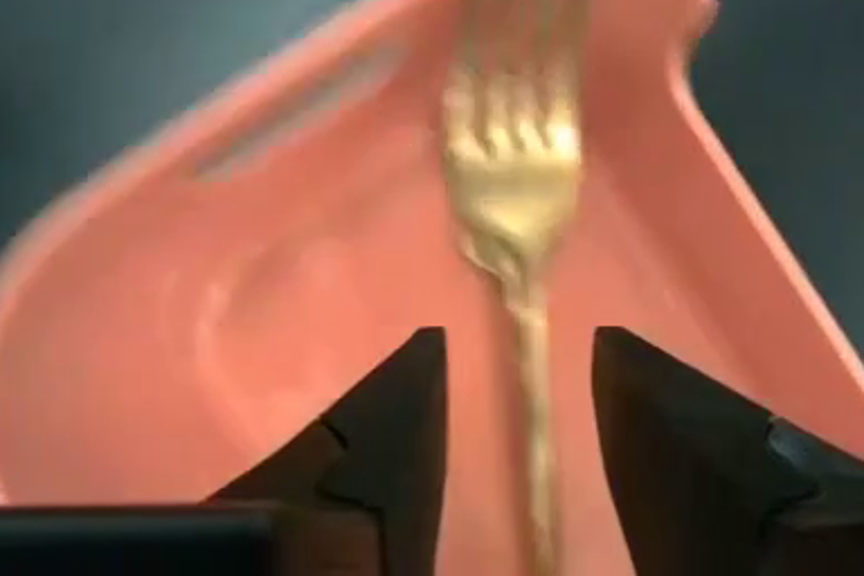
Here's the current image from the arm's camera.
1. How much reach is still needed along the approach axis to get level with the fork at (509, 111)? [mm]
61
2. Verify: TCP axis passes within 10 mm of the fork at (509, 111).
nope
